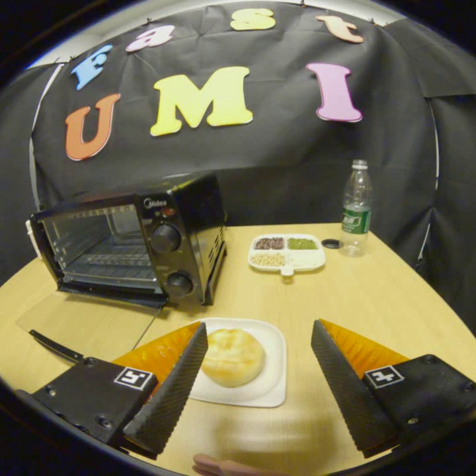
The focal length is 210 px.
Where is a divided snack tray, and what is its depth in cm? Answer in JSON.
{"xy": [301, 260], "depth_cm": 39.9}
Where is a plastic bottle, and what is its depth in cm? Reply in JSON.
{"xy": [357, 189], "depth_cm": 35.5}
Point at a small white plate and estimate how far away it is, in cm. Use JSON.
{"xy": [260, 392], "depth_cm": 16.4}
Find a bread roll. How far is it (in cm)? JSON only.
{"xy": [234, 361], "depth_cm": 17.2}
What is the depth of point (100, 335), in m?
0.233
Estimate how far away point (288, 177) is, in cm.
62.3
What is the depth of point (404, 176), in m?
0.569
